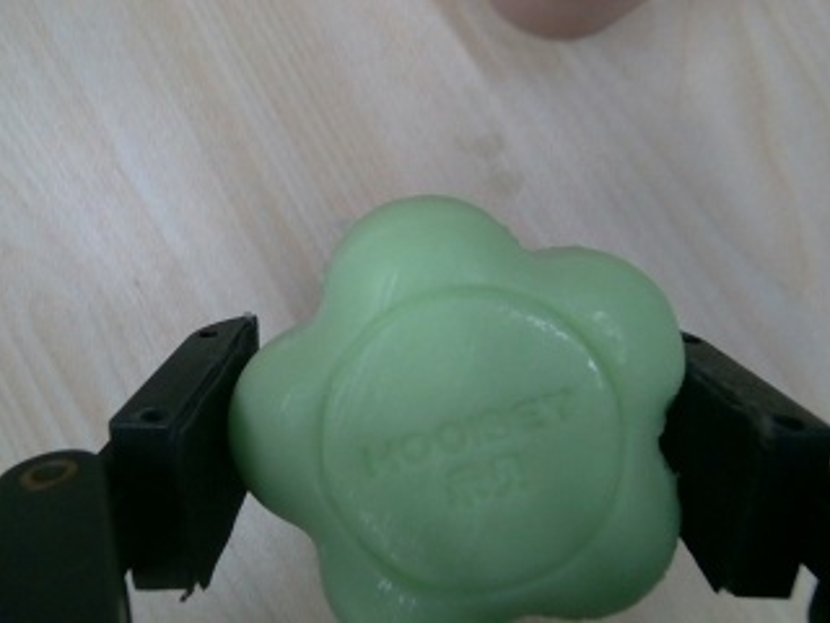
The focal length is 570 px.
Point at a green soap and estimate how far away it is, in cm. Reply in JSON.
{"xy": [447, 414], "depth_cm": 6.9}
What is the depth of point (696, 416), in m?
0.07
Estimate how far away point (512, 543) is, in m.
0.07
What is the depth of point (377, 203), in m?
0.14
